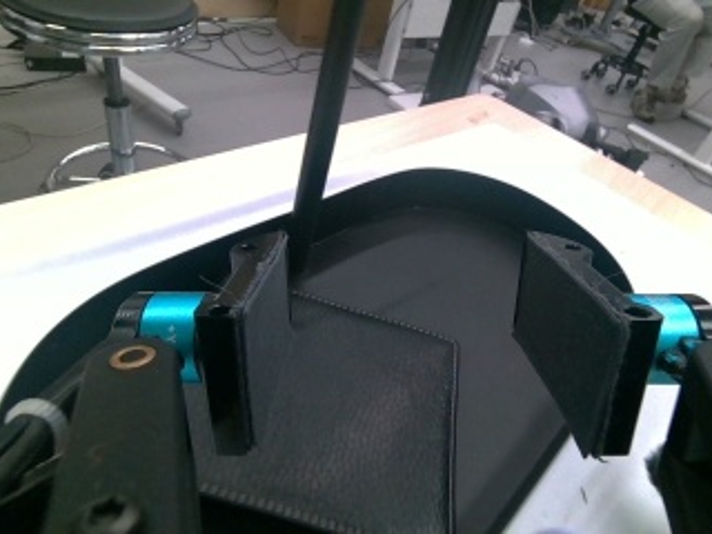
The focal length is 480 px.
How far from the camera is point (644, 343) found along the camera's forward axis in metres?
0.072

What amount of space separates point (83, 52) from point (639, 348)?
90.0cm

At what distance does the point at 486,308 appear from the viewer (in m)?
0.259

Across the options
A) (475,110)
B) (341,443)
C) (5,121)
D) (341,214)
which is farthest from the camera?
(5,121)

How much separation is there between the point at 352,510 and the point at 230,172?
23.8 cm

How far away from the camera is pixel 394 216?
29.3cm

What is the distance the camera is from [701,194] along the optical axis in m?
2.118

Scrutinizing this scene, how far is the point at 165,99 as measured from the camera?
150.6cm

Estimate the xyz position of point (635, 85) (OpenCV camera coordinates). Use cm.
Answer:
(174.6, -113.4, 296.9)

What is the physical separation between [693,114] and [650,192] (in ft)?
10.003

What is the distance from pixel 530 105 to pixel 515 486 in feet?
5.926

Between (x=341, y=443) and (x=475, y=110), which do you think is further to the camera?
(x=475, y=110)

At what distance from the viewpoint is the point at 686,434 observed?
0.066 meters

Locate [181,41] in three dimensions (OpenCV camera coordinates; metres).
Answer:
(-0.309, -0.400, 0.850)

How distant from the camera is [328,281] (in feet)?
0.808

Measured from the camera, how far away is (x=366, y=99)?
79.86 inches

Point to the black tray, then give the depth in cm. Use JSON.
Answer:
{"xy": [448, 210], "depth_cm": 30.9}
